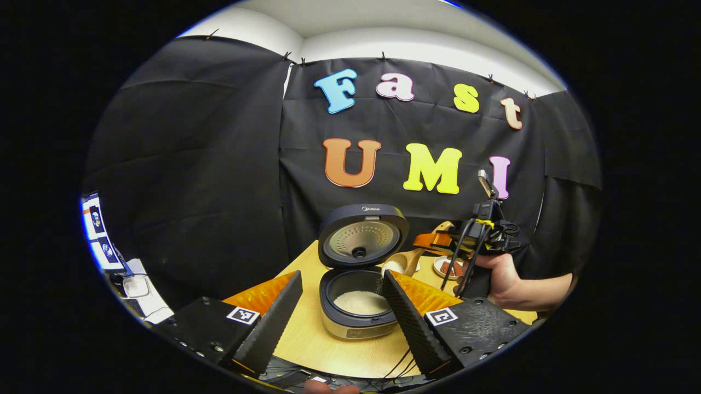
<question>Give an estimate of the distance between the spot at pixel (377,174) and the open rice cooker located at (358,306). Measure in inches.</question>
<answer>Approximately 29.0 inches.</answer>
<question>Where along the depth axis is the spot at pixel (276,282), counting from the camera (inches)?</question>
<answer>Approximately 4.5 inches.</answer>
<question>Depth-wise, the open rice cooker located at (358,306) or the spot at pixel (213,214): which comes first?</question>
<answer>The open rice cooker located at (358,306).</answer>
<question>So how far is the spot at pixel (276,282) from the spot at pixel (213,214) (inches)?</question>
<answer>Approximately 32.2 inches.</answer>
